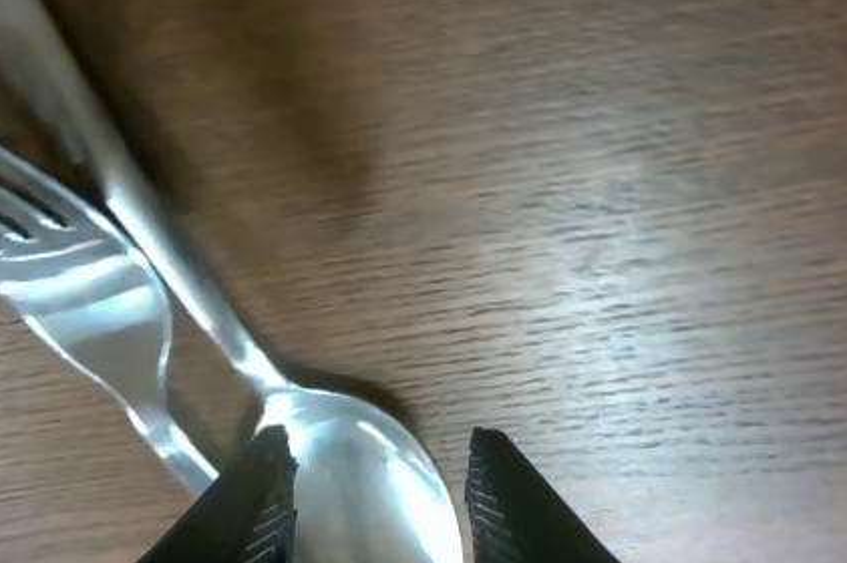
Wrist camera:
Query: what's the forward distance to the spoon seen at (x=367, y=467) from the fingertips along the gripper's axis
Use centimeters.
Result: 2.9 cm
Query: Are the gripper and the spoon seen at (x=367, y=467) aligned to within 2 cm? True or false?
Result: False
